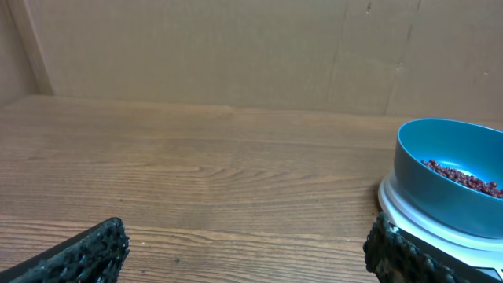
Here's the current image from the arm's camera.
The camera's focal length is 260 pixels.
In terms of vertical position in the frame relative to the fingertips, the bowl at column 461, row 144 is further up.
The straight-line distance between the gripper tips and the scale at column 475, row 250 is 30 cm.
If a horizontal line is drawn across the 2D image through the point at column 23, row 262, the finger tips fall above it.
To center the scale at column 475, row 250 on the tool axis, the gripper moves 23 cm to the right and 15 cm down.
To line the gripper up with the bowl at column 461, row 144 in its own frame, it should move 29 cm to the right and 8 cm down.
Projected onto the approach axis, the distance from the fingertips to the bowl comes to 24 cm.
